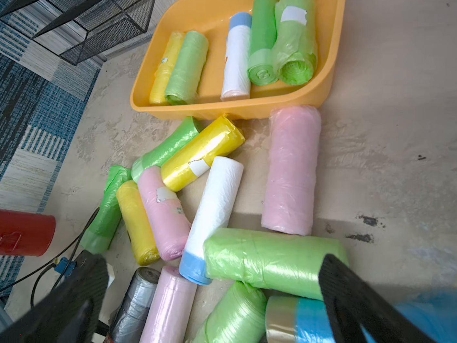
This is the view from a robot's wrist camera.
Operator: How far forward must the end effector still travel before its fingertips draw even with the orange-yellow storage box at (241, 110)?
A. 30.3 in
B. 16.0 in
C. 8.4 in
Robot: C. 8.4 in
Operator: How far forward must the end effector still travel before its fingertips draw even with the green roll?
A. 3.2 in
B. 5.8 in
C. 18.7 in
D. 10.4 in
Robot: A. 3.2 in
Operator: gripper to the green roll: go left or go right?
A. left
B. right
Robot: B. right
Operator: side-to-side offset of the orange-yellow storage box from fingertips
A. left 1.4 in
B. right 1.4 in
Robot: B. right 1.4 in
